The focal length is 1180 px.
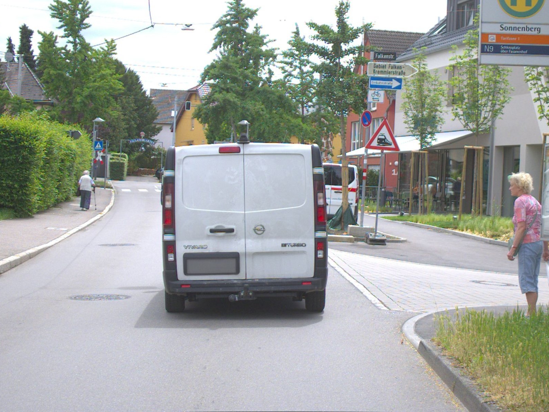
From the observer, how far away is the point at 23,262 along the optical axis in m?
20.6

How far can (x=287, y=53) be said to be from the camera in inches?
2978

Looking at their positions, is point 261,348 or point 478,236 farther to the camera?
point 478,236

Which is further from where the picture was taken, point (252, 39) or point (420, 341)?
point (252, 39)

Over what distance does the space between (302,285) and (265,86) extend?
65.6m

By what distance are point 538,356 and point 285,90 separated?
6889 centimetres

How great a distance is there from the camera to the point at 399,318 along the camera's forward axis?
13.6 meters

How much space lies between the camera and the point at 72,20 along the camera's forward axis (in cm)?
7549

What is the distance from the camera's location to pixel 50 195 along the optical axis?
34599 mm

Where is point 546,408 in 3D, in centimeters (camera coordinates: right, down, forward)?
(163, 120, 703)

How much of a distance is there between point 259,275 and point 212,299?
56cm

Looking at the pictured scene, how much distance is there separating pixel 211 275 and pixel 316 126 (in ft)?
211

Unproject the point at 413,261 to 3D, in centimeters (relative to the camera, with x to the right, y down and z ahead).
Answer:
(284, 112, 2388)

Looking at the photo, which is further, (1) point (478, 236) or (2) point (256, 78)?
(2) point (256, 78)

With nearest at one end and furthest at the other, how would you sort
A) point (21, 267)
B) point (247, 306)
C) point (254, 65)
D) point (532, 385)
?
point (532, 385) → point (247, 306) → point (21, 267) → point (254, 65)

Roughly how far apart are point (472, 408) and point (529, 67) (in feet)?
12.3

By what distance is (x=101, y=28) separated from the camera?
7611 centimetres

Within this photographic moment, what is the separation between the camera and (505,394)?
767 cm

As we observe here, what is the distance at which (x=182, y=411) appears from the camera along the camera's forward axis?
7.95 meters

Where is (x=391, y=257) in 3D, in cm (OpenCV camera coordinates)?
(245, 107, 2462)

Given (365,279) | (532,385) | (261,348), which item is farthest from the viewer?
(365,279)

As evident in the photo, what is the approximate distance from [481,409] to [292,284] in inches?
191

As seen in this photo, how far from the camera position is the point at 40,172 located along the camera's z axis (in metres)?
33.3
